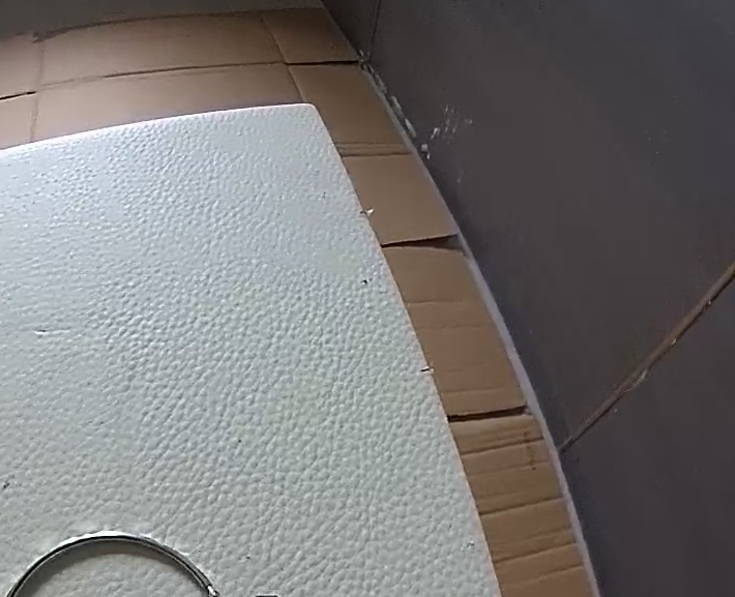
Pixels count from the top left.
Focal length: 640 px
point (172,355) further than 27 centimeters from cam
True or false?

false

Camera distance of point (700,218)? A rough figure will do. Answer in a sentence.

From the lens, point (700,218) is about 46 centimeters away.

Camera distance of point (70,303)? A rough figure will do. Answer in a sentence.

Seen from the camera, point (70,303) lies at a depth of 15 centimeters.

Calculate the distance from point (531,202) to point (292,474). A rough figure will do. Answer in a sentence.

The straight-line distance between point (531,202) and point (292,474) is 61 centimeters.

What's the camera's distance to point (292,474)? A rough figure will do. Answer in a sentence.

From the lens, point (292,474) is about 13 centimeters away.

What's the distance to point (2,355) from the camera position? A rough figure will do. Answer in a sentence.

The range from the camera to point (2,355) is 14 centimeters.

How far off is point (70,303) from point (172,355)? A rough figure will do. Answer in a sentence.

From point (172,355) to point (70,303) it is 3 centimeters.

